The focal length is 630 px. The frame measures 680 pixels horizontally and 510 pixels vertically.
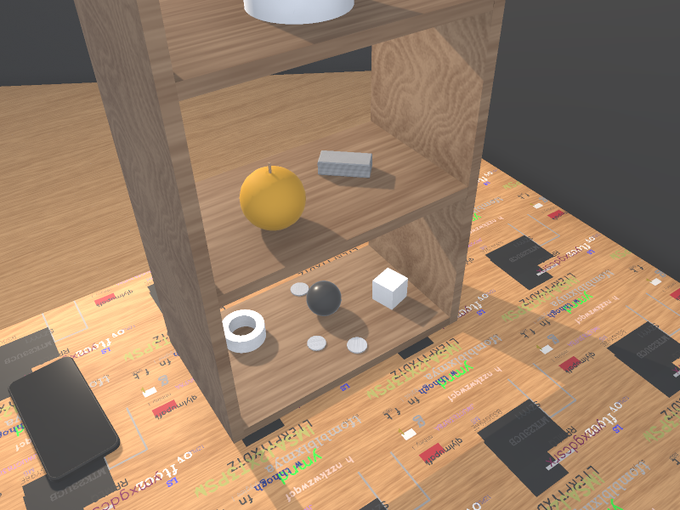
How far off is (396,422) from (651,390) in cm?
28.6

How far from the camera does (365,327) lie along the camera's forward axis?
2.488ft

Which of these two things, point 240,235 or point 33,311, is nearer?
point 240,235

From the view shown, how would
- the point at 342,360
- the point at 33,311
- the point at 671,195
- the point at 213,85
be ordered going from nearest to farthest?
1. the point at 213,85
2. the point at 342,360
3. the point at 671,195
4. the point at 33,311

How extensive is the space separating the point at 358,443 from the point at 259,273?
22.4cm

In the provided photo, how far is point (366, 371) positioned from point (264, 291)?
175 mm

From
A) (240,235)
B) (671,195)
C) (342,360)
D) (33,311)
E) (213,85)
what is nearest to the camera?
(213,85)

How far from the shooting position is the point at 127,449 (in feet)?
2.141

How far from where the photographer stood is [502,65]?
3.103ft

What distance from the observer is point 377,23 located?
476 millimetres

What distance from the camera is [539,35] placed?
34.20 inches

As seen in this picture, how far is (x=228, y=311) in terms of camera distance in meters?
0.783

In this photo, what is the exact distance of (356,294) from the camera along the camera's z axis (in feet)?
2.631

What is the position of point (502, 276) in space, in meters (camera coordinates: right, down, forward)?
(0.216, 0.029, 0.842)

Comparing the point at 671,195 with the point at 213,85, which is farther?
the point at 671,195

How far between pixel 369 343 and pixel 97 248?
1621mm

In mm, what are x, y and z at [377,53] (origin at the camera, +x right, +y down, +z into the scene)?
(41, -219, 689)

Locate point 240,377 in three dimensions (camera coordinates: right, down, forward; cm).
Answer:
(-11.0, 13.6, 70.4)

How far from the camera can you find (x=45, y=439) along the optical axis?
0.653m

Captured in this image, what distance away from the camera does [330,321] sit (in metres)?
0.767

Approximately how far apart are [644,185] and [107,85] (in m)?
0.657

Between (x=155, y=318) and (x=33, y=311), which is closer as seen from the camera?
(x=155, y=318)

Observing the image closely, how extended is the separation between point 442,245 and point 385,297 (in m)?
0.103
